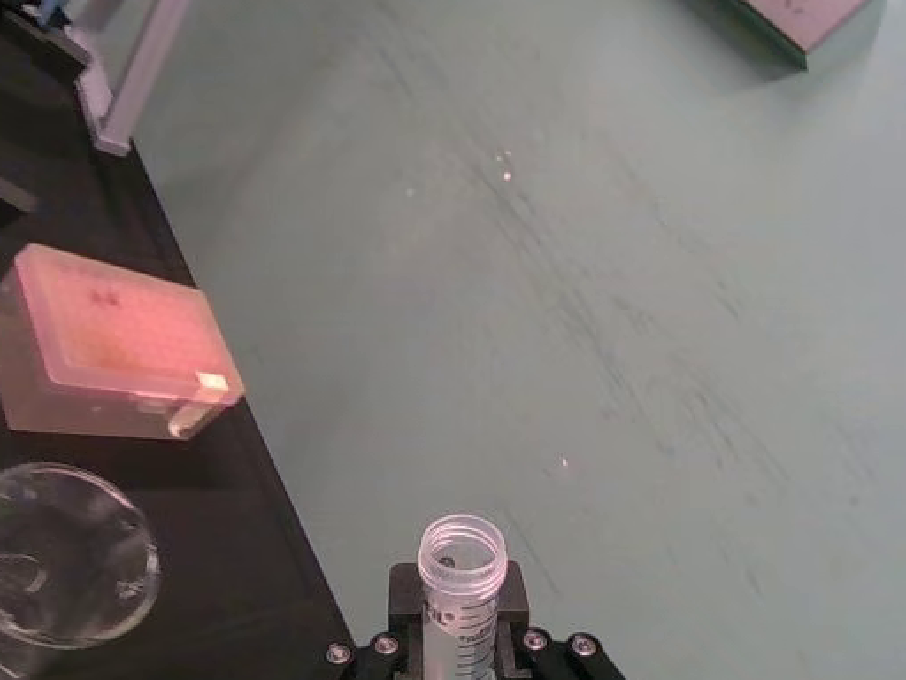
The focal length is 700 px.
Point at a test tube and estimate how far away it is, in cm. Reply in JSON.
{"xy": [464, 560], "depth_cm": 14.5}
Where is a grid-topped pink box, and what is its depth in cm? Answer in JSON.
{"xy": [101, 347], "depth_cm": 34.4}
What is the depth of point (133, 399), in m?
0.360
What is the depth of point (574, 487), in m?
0.718
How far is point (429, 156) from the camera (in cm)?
86.4
